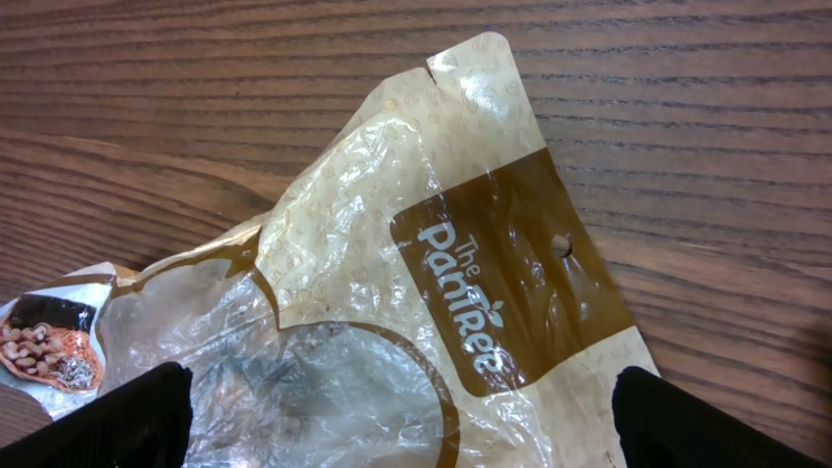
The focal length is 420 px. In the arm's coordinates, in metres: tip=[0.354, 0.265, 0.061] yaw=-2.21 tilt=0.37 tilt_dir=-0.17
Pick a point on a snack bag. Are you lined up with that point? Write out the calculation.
Snack bag: at (397, 326)
Where the gripper would land: (439, 315)
Gap right in the image ≈ -0.015 m
Gap up in the image ≈ -0.005 m
Image right, in the arm's axes = (cos(yaw), sin(yaw)) = (cos(-2.21), sin(-2.21)) = (-0.597, -0.803)
Image up, in the arm's axes = (-sin(yaw), cos(yaw)) = (0.803, -0.597)
Move = gap right × image right + gap up × image up = -0.015 × (-0.597, -0.803) + (-0.005) × (0.803, -0.597) = (0.005, 0.015) m
New position = tip + move = (0.354, 0.265) + (0.005, 0.015) = (0.359, 0.280) m
Length of the move = √(0.005² + 0.015²) = 0.016 m
Lined up (within 0.02 m)? 0.016 < 0.02, so yes
